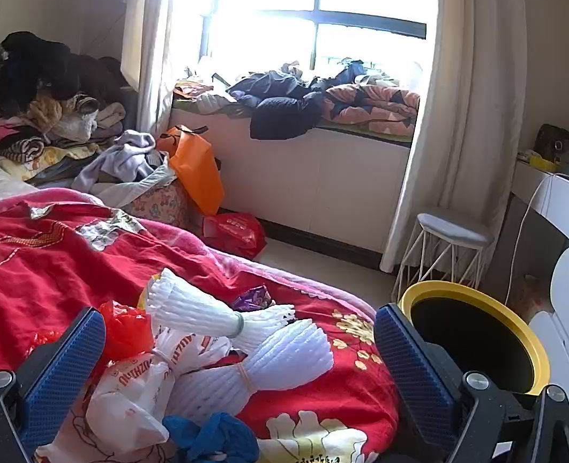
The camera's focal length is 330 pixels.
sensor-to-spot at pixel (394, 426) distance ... 29cm
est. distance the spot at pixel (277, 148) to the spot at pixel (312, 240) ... 50cm
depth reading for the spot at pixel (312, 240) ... 172cm
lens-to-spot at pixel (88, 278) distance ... 38cm
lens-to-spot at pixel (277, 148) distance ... 163cm
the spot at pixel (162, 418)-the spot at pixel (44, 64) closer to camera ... the spot at pixel (162, 418)
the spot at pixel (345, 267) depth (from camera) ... 162cm
